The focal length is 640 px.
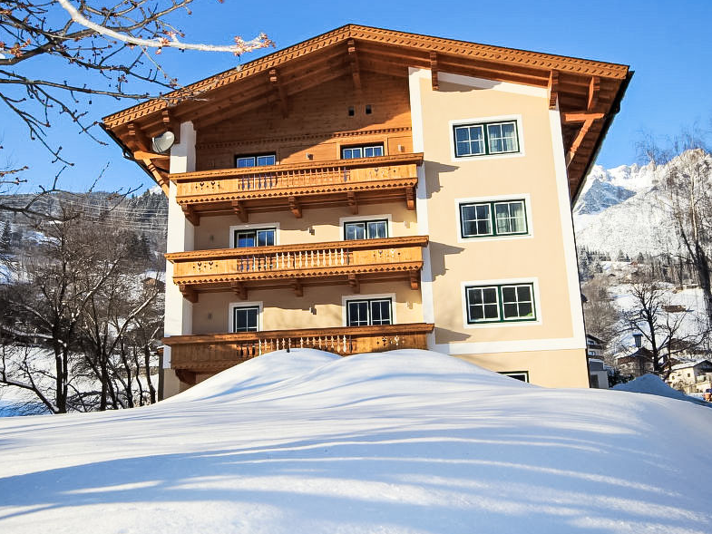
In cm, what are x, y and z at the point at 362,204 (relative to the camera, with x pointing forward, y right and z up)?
(2230, 21, 218)

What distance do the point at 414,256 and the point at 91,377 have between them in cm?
1976

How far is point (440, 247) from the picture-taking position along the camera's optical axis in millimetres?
21054

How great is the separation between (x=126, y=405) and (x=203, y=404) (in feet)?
75.0

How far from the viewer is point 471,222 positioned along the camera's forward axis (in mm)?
21212

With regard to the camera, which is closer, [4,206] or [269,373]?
[4,206]

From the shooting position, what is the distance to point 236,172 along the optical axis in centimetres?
2182

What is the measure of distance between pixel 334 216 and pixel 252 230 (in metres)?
2.98

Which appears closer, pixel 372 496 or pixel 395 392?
pixel 372 496

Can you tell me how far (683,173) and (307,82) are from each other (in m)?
18.8

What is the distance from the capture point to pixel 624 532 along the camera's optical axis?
4.06m

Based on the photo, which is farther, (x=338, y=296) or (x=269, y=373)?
(x=338, y=296)

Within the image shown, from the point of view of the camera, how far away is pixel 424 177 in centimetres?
2157

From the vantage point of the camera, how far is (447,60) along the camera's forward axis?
862 inches

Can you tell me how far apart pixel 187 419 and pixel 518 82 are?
1767cm

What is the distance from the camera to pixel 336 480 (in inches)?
176

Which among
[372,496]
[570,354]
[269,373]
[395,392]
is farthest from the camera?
[570,354]

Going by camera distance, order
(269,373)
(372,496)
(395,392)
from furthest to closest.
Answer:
(269,373)
(395,392)
(372,496)

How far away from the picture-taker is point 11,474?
4972 mm

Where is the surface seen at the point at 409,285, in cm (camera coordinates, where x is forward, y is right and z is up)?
(2138, 176, -60)

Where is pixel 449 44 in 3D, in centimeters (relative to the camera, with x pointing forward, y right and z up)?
(2115, 304, 728)

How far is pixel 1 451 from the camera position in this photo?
6.16 meters

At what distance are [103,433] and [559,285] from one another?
16.1m
